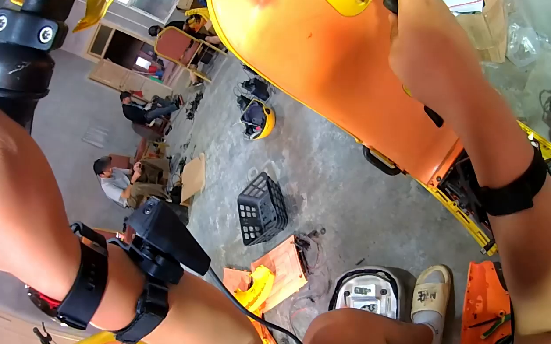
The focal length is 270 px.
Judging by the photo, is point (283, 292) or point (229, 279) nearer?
point (283, 292)

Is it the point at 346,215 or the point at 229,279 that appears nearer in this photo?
the point at 346,215

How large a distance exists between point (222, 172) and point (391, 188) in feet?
4.14

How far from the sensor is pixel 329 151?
3.928ft

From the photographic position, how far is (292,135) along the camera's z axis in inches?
56.92

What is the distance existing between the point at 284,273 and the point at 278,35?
101.2cm

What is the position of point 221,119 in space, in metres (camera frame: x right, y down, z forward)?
(-0.466, -0.456, 2.273)

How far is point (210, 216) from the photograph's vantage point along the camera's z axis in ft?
5.88

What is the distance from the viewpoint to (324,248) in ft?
3.35

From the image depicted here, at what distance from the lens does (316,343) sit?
13.10 inches

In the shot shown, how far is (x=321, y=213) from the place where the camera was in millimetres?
1106

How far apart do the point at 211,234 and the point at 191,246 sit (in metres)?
1.61

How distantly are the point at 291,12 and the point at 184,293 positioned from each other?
249 millimetres

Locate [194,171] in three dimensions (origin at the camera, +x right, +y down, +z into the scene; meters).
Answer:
(-0.682, -0.007, 2.219)

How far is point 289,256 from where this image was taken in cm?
108.7

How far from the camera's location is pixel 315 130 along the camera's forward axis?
1.30 m

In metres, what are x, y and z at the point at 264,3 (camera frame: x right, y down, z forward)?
(-0.010, -0.142, 0.195)

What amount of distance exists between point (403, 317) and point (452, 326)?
0.16 metres

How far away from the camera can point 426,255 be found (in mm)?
711

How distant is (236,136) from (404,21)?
1801mm
